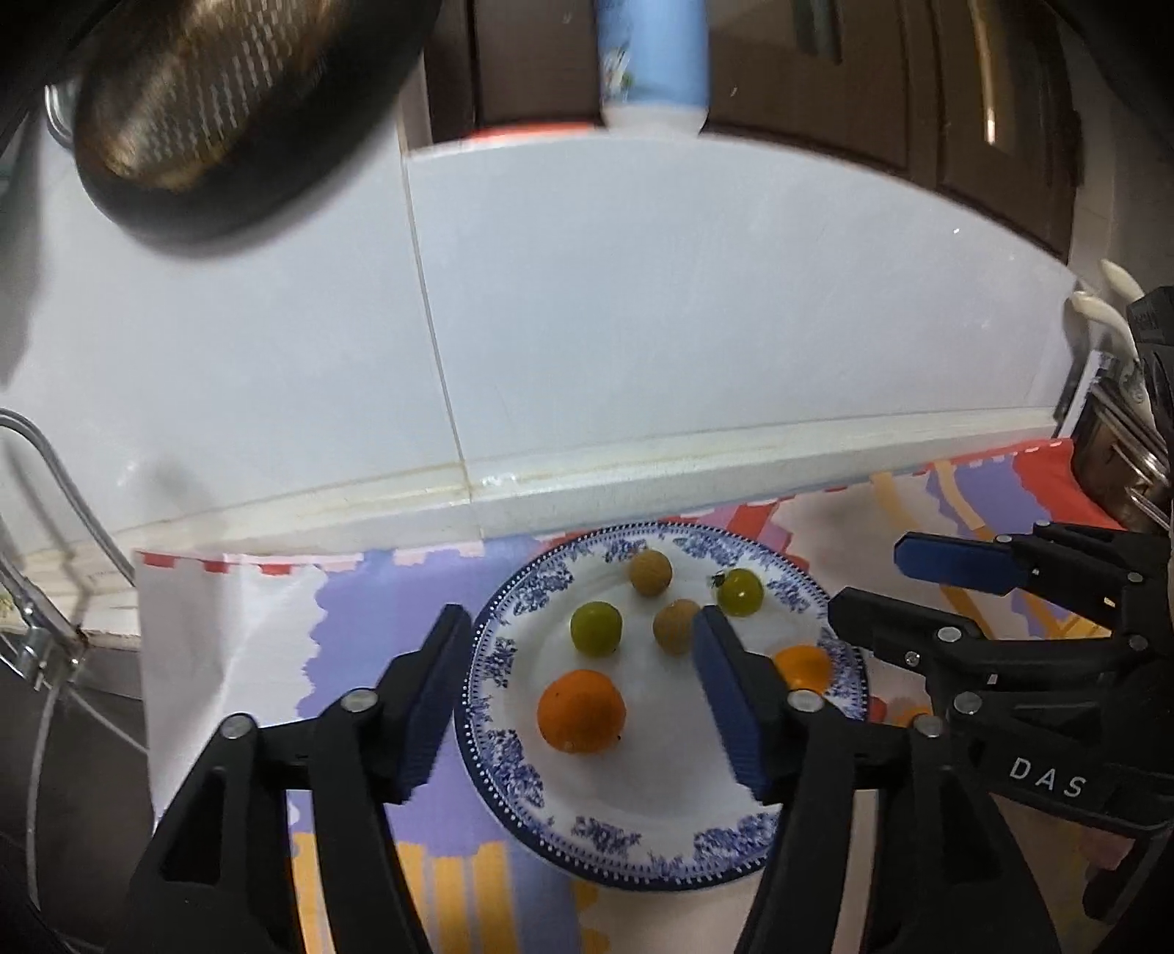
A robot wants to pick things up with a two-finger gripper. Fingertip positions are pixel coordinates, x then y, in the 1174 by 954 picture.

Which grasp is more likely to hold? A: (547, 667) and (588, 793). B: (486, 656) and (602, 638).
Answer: A

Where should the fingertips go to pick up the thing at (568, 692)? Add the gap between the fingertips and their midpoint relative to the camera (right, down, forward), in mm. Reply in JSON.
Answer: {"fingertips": [[520, 732], [647, 710]], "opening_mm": 62, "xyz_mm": [1, 107, 197]}

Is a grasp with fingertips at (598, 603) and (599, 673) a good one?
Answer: Yes

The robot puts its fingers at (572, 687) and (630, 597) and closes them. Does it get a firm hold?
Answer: No

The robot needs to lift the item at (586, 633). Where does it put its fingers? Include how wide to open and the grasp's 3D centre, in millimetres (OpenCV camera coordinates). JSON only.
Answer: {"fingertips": [[554, 639], [642, 633]], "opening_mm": 48, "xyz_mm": [9, 74, 235]}

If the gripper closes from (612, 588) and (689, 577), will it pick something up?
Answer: Yes

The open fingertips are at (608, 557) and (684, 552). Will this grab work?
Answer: No

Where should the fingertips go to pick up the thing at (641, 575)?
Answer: [[612, 574], [687, 579]]

